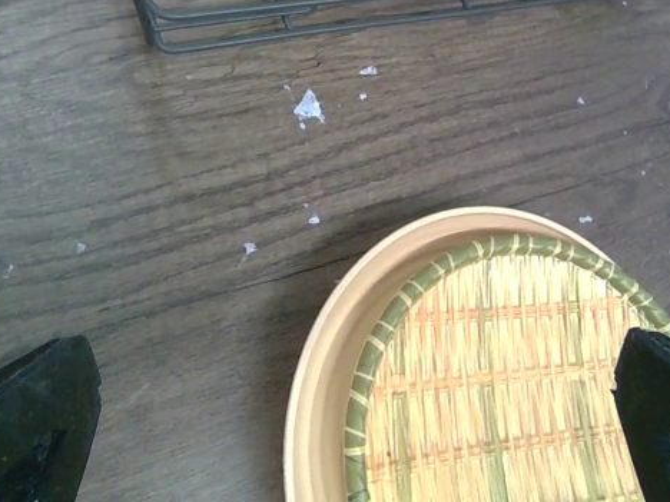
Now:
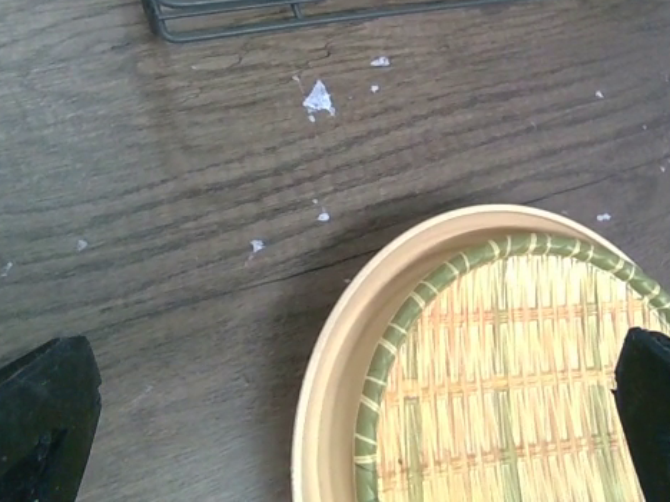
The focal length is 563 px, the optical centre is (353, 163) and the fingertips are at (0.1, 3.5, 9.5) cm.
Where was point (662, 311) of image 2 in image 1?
[641, 308]
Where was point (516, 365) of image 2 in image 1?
[500, 361]
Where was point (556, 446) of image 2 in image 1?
[539, 440]
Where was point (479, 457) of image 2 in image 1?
[466, 450]
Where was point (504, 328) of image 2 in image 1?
[489, 325]
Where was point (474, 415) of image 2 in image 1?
[460, 409]
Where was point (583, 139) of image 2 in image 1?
[565, 144]
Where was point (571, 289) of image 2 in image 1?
[553, 288]
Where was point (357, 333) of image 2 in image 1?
[346, 331]
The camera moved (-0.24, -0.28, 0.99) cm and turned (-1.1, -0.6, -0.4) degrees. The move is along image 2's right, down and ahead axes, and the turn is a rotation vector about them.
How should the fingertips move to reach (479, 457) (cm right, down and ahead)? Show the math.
Match in image 1: (466, 450)
Lens distortion: small
Corrected for the turn = (466, 450) rotated by (1.1, 0.6, 0.4) degrees = (469, 438)
Parallax in y = 438 - 457 = -19 px
Pixels from centre = 438 - 163 = 275 px
Depth = (focal length * move down - pixels from centre * move ahead) / parallax = (563 * (-0.28) - 275 * 0.99) / (-19) = (-157.64 - 272.25) / (-19) = -429.89 / (-19) = 22.6 cm
Right of the camera ≈ 5.1 cm
Down from the camera ≈ 12.0 cm
From the fingertips = (right, down, depth) - fingertips = (5.1, 12.0, 22.6) - (0.1, 3.5, 9.5) = (5.0, 8.5, 13.1) cm
Between the fingers? no
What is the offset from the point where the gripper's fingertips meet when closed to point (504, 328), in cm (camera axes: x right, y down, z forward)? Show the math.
Match in image 1: (489, 325)
Lens distortion: small
Corrected for the turn = (489, 325) rotated by (1.1, 0.6, 0.4) degrees = (493, 315)
Parallax in y = 315 - 328 = -13 px
Pixels from centre = 315 - 163 = 152 px
Depth = (focal length * move down - pixels from centre * move ahead) / parallax = (563 * (-0.28) - 152 * 0.99) / (-13) = (-157.64 - 150.48) / (-13) = -308.12 / (-13) = 23.7 cm
Right of the camera = (x - centre x) * depth / focal length = (504 - 353) * 23.7 / 563 = 6.4 cm
Down from the camera = (y - centre y) * depth / focal length = (328 - 163) * 23.7 / 563 = 6.9 cm
From the fingertips = (right, down, depth) - fingertips = (6.4, 6.9, 23.7) - (0.1, 3.5, 9.5) = (6.3, 3.4, 14.2) cm
Between the fingers? no
